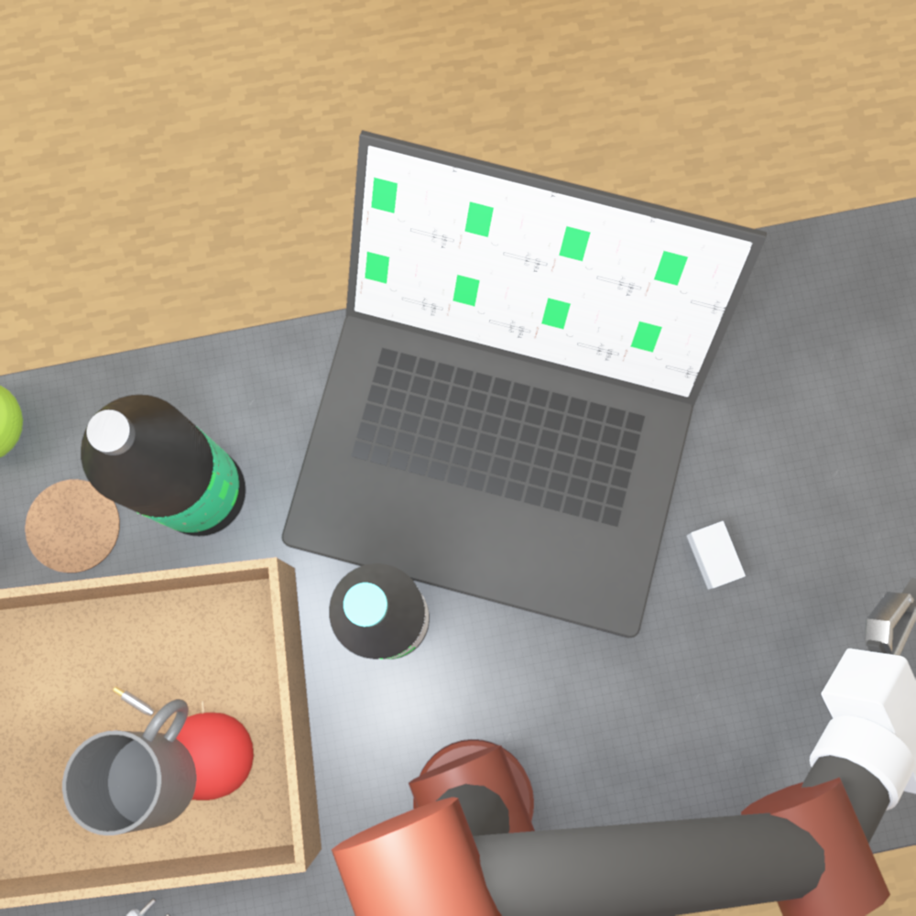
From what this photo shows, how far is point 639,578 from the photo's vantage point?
1.142 meters

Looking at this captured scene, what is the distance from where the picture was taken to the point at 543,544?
45.17 inches

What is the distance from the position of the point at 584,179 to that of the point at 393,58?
419mm

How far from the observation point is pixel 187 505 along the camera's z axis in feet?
3.267

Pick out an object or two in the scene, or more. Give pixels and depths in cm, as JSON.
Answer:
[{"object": "mug", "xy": [128, 777], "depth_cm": 104.1}, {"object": "coaster", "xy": [71, 527], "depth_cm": 115.9}]

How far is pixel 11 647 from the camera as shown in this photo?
114.1cm

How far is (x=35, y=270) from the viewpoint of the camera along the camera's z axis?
215.5 cm

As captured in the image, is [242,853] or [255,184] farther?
[255,184]

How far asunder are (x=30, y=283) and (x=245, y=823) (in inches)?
52.95

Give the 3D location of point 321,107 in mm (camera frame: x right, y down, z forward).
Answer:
(-249, -638, 2205)

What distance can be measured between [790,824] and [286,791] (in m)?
0.462

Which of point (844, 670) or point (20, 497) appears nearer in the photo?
point (844, 670)

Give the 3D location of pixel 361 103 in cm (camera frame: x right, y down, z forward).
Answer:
(-17.6, -64.7, 220.6)

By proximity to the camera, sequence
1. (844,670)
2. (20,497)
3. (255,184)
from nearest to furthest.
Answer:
(844,670) < (20,497) < (255,184)

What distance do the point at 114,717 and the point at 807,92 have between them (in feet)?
5.593

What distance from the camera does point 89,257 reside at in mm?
2159

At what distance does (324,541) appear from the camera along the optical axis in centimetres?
114.8

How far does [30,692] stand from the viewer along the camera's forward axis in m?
1.134
